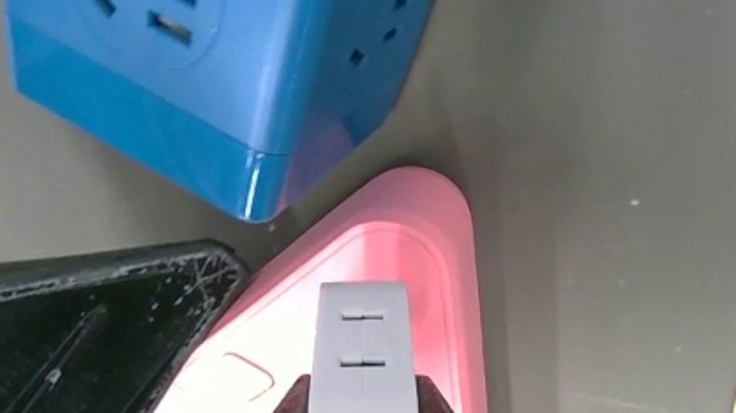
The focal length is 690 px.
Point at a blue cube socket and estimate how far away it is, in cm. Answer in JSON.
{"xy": [219, 18], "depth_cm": 10.2}
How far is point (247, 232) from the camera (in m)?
0.205
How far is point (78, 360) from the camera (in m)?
0.159
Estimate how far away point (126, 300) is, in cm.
16.3
